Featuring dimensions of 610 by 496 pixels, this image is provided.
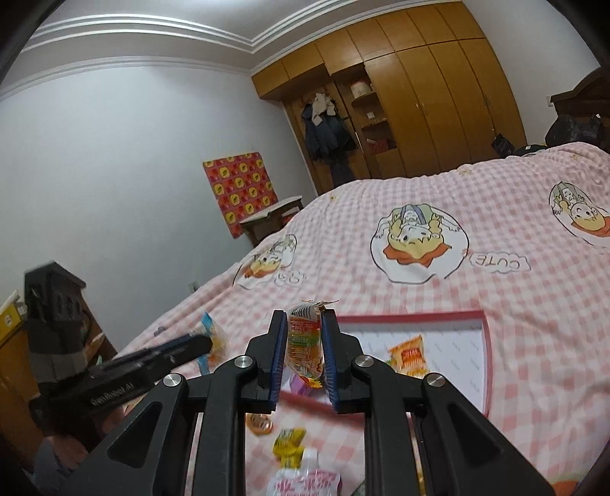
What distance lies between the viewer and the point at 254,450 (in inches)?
8.40

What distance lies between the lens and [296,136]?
129.73 inches

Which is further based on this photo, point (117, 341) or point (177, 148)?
point (177, 148)

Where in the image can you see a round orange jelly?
(259, 422)

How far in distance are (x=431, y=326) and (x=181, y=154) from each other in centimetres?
215.2

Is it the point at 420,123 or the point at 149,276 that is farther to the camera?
the point at 420,123

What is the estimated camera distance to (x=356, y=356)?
8.0cm

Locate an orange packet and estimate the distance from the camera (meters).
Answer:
(410, 355), 0.258 meters

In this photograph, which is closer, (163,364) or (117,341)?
(163,364)

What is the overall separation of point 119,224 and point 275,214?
1.36 metres

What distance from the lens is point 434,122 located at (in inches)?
76.34

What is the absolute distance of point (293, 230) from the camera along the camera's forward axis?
3.139 ft

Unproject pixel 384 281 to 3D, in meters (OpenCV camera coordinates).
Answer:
(0.167, 0.054, 0.476)

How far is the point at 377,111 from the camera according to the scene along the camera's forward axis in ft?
8.35

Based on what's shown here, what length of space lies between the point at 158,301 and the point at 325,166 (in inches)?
112.41

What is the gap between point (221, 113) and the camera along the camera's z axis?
2115 millimetres

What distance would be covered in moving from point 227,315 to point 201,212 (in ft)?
5.13

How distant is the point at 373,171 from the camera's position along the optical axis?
2.95 metres

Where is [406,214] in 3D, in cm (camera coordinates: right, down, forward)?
(30.0, -12.3, 64.9)
